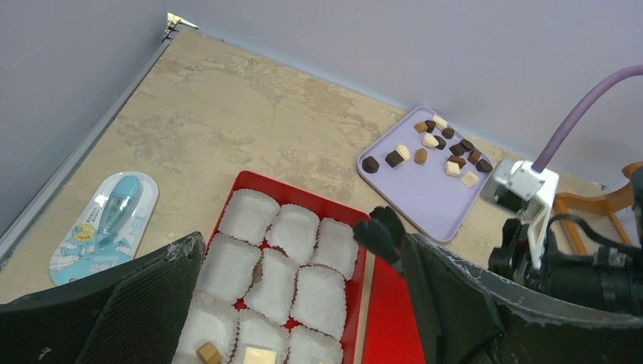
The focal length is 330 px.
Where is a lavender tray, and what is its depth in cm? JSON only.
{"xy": [429, 196], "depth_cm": 62.0}
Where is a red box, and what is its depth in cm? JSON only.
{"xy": [286, 193], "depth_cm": 47.5}
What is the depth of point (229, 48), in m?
0.656
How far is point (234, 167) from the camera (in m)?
0.512
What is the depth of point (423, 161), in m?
0.656
